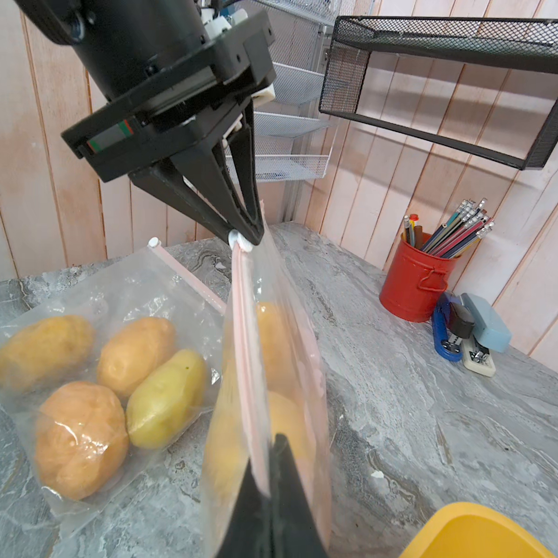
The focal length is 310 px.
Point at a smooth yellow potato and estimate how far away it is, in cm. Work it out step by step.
Location: (52, 345)
Endpoints: (27, 326), (52, 381)
Size in pixels = √((52 - 27)² + (381 - 326)²) = 60 px
Physical size ≈ 5.7 cm
Depth = focal length × physical size / size in pixels = 310 × 5.7 / 60 = 29.4 cm
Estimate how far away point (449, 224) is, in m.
0.493
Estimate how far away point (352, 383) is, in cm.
40.2
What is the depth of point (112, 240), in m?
0.609
